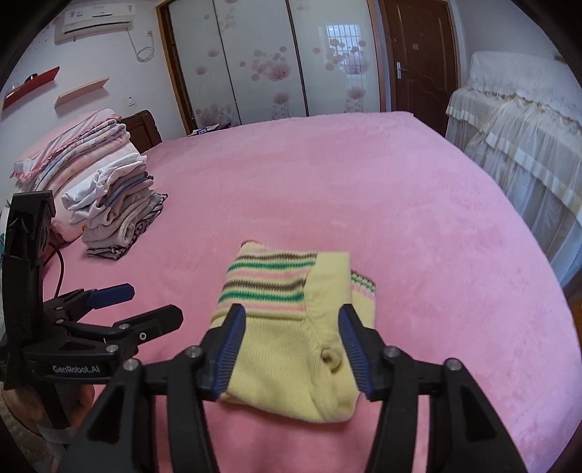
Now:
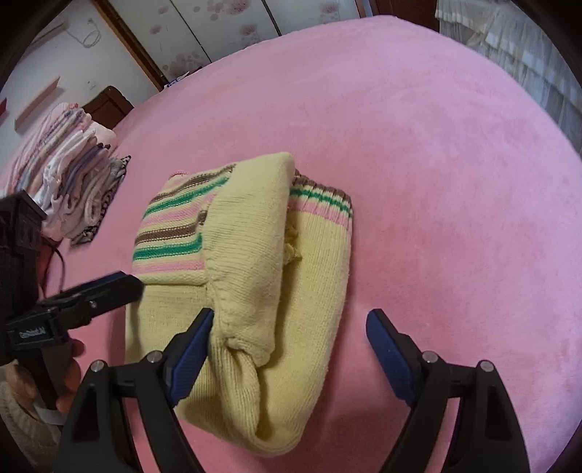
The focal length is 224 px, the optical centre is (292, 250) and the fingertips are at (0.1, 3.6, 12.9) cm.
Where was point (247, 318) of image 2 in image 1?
[336, 338]
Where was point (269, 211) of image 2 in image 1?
[346, 286]
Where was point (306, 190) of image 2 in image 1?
[353, 277]
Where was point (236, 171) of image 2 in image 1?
[319, 258]
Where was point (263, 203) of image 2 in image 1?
[342, 281]
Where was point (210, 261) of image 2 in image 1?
[312, 307]
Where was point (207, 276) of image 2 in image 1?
[309, 315]
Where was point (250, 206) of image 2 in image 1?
[334, 282]
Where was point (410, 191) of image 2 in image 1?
[409, 284]
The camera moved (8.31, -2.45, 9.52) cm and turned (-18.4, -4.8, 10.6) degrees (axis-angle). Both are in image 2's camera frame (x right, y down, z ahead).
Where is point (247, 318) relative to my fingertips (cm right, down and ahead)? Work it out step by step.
In image 1: (336, 338)
Lens distortion: too large to triangulate
Depth ≈ 10.5 cm
Right of the camera ≈ -2.2 cm
Down from the camera ≈ 3.4 cm
Offset = (right, down, depth) - fingertips = (-2.2, 3.4, 10.5) - (0.1, 3.6, 12.9) = (-2.3, -0.2, -2.4) cm
Between the fingers? maybe
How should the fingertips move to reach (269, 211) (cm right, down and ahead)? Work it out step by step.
In image 1: (346, 286)
Lens distortion: small
Without the rotation = (346, 286) rotated by (18.4, 4.8, -10.6) degrees = (366, 201)
Shift in x = 366 - 269 = 97 px
Pixels from centre = 366 - 292 = 74 px
Depth = (focal length × move right - pixels from centre × move ahead) / shift = (224 × 8.31 - 74 × 9.52) / 97 = (1861.44 - 704.48) / 97 = 1156.96 / 97 = 11.9 cm
Right of the camera = (x - centre x) × depth / focal length = (269 - 292) × 11.9 / 224 = -1.2 cm
Down from the camera = (y - centre y) × depth / focal length = (211 - 250) × 11.9 / 224 = -2.1 cm
Offset = (right, down, depth) - fingertips = (-1.2, -2.1, 11.9) - (0.1, 3.6, 12.9) = (-1.3, -5.7, -1.0) cm
Between the fingers? no
